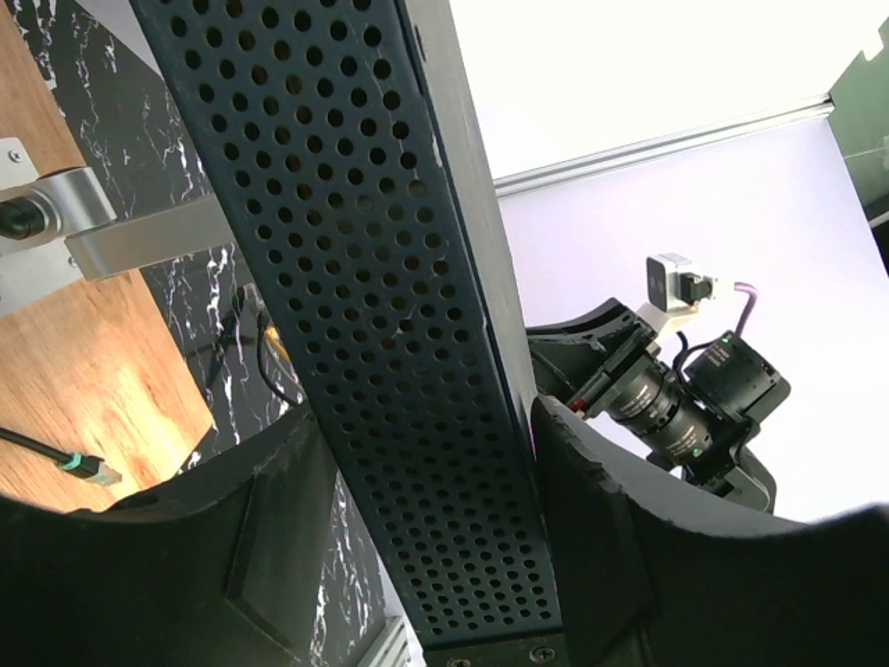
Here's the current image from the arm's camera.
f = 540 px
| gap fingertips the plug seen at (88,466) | 315mm |
